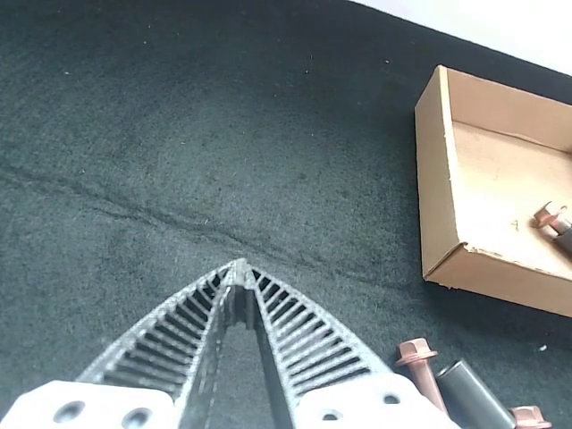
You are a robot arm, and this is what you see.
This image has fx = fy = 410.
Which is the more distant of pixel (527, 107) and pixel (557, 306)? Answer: pixel (527, 107)
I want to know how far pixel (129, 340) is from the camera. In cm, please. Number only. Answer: 8.8
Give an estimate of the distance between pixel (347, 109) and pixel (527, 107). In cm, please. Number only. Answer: 12.9
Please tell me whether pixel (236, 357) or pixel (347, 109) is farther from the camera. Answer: pixel (347, 109)
